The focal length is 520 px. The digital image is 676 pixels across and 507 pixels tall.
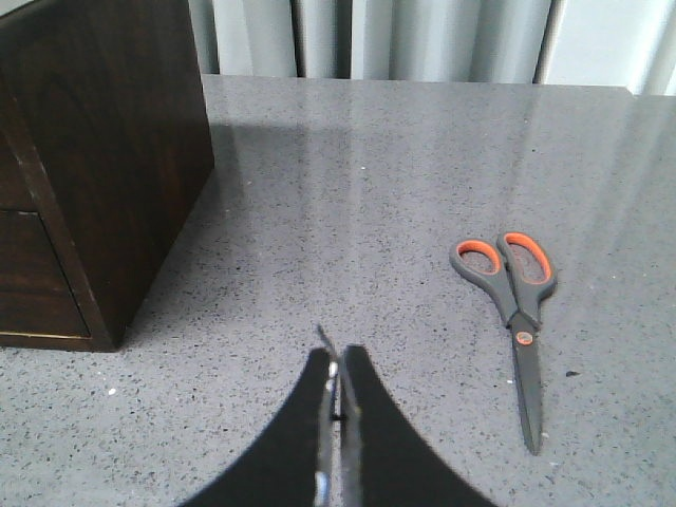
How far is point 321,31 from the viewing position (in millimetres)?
702

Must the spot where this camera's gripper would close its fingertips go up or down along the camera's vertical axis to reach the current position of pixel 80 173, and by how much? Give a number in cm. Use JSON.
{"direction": "up", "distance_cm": 7.0}

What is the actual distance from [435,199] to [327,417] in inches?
16.93

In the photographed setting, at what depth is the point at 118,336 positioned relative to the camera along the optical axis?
13.88 inches

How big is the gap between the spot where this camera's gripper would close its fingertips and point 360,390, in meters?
0.03

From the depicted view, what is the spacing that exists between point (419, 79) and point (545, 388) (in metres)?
0.53

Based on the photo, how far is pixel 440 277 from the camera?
41.4 cm

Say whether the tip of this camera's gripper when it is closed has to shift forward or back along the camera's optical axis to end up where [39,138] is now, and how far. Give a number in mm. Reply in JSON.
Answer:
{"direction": "forward", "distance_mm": 138}

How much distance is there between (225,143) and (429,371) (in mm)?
367

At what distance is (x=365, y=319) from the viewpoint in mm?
378

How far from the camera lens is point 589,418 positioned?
31.5cm

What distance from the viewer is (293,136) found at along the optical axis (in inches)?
23.67

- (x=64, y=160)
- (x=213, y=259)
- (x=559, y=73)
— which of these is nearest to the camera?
(x=64, y=160)

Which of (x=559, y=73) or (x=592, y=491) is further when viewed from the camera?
(x=559, y=73)

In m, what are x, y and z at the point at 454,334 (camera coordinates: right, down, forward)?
(0.080, 0.065, 0.367)

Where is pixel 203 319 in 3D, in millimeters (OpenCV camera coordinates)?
(-100, 56, 376)

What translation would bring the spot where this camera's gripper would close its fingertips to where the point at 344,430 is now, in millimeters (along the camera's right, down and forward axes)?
(0, 0, -30)

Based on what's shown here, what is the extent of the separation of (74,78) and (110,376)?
183mm

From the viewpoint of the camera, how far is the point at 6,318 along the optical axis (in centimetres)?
33.5

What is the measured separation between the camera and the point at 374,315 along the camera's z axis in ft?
1.25

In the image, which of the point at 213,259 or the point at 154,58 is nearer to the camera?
the point at 154,58

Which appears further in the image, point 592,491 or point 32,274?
point 32,274

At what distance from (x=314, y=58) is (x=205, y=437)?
0.56m

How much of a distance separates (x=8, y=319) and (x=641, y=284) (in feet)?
1.49

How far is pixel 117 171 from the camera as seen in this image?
0.34 metres

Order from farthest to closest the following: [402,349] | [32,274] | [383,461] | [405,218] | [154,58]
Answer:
[405,218], [154,58], [402,349], [32,274], [383,461]

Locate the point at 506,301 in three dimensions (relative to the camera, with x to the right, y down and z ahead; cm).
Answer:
(12.1, 4.3, 38.0)
